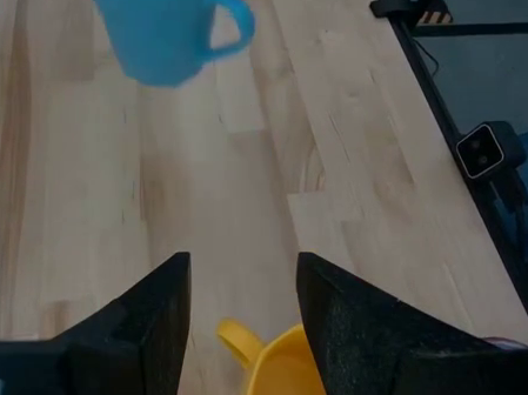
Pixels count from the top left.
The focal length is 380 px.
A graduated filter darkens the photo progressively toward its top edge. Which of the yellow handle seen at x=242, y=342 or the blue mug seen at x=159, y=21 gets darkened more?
the blue mug
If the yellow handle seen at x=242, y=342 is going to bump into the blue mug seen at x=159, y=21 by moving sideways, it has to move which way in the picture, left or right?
left
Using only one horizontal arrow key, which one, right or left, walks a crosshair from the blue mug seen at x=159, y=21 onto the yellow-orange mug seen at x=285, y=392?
right
